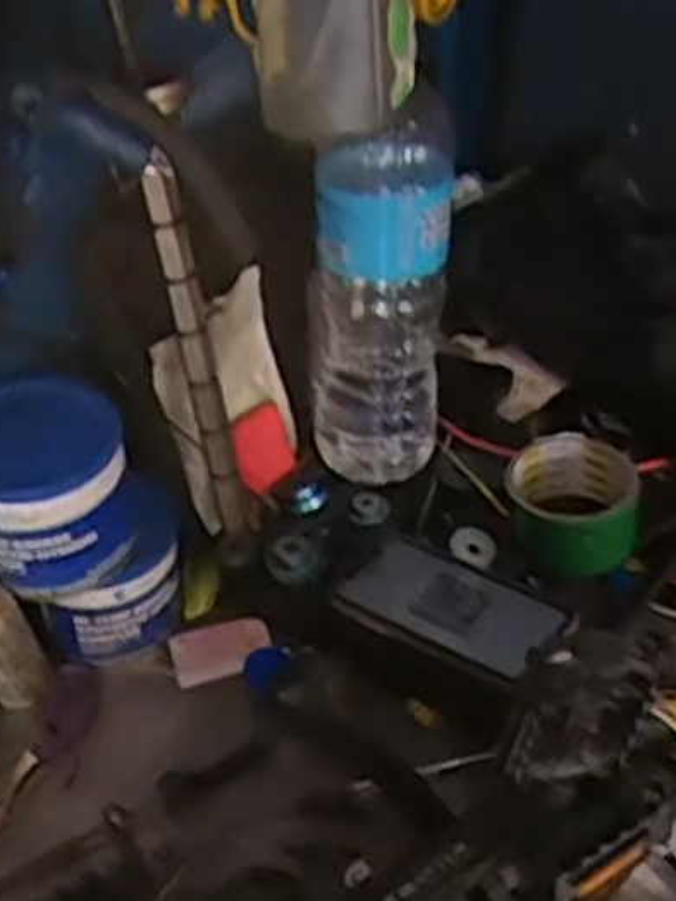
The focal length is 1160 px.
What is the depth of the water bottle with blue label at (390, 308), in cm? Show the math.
Opposite edges: (425, 81), (400, 483)
True span parallel to the image plane ≈ 27.5 cm
Span in the image = √((425 - 400)² + (483 - 81)²) = 403 px
Distance from the camera = focal length × true span / span in the image = 1160 × 27.5 / 403 = 79.2 cm
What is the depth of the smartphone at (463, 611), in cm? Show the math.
Opposite edges: (336, 583), (525, 667)
True span parallel to the image plane ≈ 13.3 cm
Span in the image = √((525 - 336)² + (667 - 583)²) = 207 px
Distance from the camera = focal length × true span / span in the image = 1160 × 13.3 / 207 = 74.5 cm
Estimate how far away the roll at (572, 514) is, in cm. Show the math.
Opposite edges: (572, 432), (572, 578)
True span parallel to the image plane ≈ 9.8 cm
Span in the image = 578 - 432 = 146 px
Distance from the camera = focal length × true span / span in the image = 1160 × 9.8 / 146 = 77.9 cm
